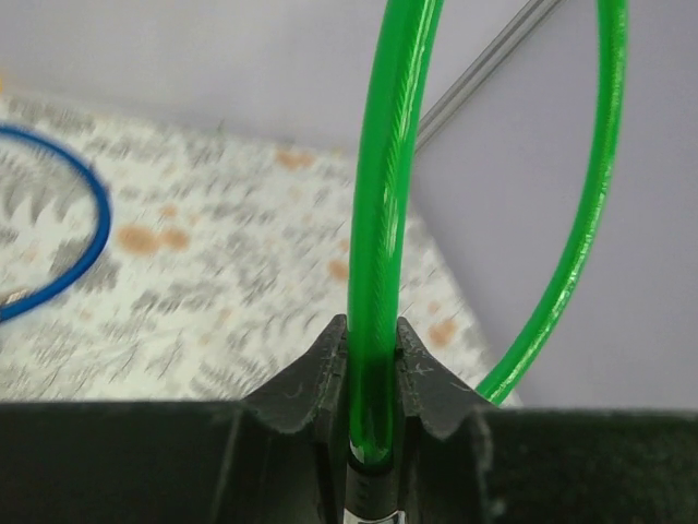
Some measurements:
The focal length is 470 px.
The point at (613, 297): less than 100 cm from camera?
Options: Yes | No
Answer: Yes
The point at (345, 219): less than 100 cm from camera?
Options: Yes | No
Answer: Yes
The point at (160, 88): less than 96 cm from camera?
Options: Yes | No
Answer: Yes
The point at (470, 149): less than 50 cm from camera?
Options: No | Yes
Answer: No
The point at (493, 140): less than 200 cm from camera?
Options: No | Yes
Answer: Yes
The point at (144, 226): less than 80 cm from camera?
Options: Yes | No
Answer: Yes
